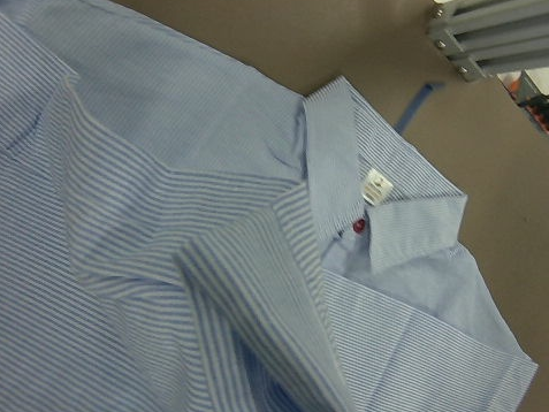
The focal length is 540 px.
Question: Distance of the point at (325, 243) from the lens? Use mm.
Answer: 410 mm.

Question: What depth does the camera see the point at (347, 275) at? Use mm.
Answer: 423 mm.

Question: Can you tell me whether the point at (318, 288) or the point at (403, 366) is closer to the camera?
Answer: The point at (318, 288).

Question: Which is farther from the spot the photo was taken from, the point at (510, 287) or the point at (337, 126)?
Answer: The point at (510, 287).

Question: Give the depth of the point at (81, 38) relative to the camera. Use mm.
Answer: 318 mm.

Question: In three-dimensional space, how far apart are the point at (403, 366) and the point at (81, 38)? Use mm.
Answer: 351 mm.

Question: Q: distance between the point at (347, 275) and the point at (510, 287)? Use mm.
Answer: 201 mm.

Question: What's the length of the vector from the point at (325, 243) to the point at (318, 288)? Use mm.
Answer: 230 mm.

